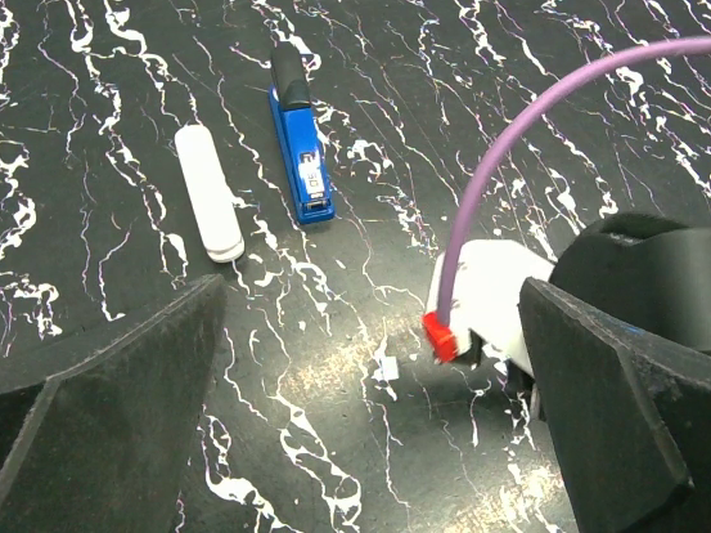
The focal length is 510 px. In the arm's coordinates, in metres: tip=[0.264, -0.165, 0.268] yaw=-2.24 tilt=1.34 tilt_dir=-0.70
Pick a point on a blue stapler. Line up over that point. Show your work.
Blue stapler: at (289, 98)
Going straight down, the gripper lands at: (329, 404)
Offset right in the image ≈ -0.046 m
Offset up in the image ≈ 0.235 m
Image right, in the arm's axes = (cos(yaw), sin(yaw)) = (cos(-2.24), sin(-2.24)) = (-0.620, -0.784)
Image up, in the arm's axes = (-sin(yaw), cos(yaw)) = (0.784, -0.620)
Move = offset right × image right + offset up × image up = -0.046 × (-0.620, -0.784) + 0.235 × (0.784, -0.620) = (0.213, -0.110) m
Target = tip + move = (0.264, -0.165) + (0.213, -0.110) = (0.477, -0.275) m
Length of the move = √(0.213² + (-0.110)²) = 0.240 m
Lined up to begin with (within 0.02 m)? 0.240 ≥ 0.02, so no
